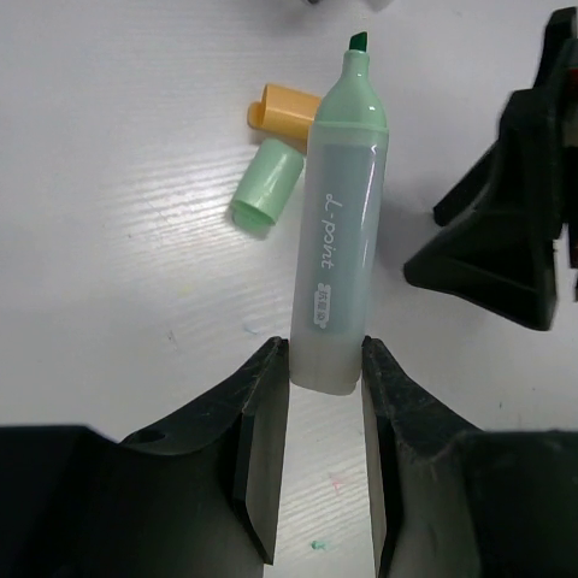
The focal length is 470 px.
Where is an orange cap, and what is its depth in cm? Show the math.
Position in the image: (285, 111)
Endpoints: (276, 133), (289, 88)
Size in pixels = √((289 - 276)² + (133 - 88)²) = 47 px
Real size ≈ 2.4 cm
Depth = focal length · real size / size in pixels = 470 · 2.4 / 47 = 24.0 cm
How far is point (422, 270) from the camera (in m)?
0.236
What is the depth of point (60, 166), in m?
0.205
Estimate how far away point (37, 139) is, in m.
0.203
